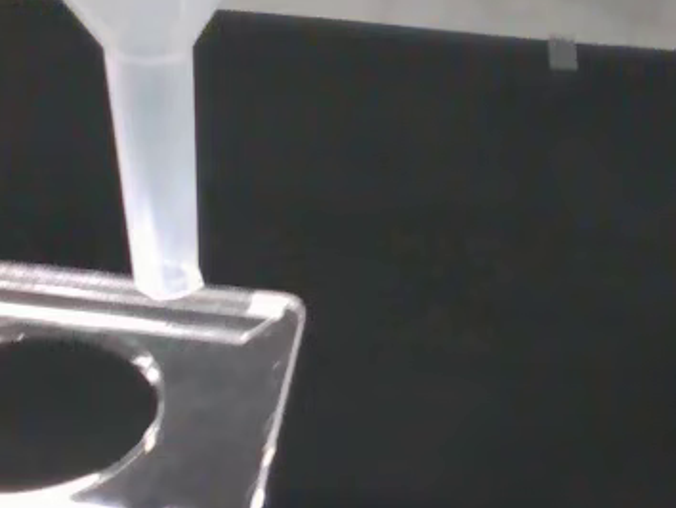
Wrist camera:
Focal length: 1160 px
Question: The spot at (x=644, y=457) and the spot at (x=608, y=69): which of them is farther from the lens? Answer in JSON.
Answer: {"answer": "spot at (x=608, y=69)"}

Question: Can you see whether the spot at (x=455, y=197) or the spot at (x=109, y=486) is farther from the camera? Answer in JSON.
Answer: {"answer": "spot at (x=455, y=197)"}

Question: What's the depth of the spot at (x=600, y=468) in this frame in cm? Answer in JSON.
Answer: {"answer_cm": 45.5}

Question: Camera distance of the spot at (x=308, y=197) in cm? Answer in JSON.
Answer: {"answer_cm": 61.1}

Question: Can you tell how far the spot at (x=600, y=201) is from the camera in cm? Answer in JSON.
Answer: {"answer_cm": 62.3}

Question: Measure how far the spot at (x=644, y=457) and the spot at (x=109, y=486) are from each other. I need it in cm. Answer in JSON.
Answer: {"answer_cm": 32.3}

